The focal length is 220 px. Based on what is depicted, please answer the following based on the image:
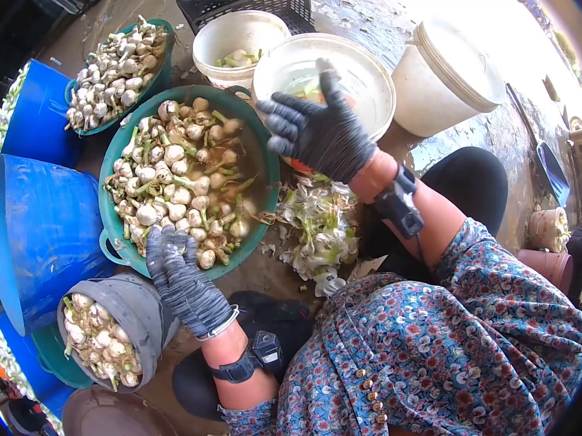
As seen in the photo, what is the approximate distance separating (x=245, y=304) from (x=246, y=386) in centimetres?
40.2

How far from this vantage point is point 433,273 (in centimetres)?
27.2

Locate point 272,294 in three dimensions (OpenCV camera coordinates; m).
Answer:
(-0.058, 0.247, 0.696)

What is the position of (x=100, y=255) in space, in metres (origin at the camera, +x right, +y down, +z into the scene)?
(-0.628, 0.123, 0.534)

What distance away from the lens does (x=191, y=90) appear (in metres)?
0.497

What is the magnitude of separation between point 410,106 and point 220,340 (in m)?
0.718

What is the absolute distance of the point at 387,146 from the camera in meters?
0.676

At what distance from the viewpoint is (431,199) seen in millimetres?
252

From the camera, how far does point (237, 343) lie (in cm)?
25.0

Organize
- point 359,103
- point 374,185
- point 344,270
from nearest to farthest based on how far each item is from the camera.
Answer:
point 374,185, point 359,103, point 344,270

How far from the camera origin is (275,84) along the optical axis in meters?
0.459

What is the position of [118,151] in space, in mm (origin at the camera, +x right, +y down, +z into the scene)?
(-510, -203, 496)

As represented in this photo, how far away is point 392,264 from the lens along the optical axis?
39.3cm

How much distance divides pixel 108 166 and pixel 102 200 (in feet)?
0.341

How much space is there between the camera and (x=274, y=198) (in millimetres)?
519

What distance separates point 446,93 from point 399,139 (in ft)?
0.963

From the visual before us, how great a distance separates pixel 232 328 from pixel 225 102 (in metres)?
0.533

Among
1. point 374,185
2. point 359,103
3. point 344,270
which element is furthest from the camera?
point 344,270

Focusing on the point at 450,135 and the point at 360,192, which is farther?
the point at 450,135

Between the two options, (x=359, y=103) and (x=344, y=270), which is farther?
(x=344, y=270)

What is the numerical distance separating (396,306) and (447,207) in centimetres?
14.8

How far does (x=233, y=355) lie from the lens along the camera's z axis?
23.7cm

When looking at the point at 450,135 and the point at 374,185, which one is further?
the point at 450,135
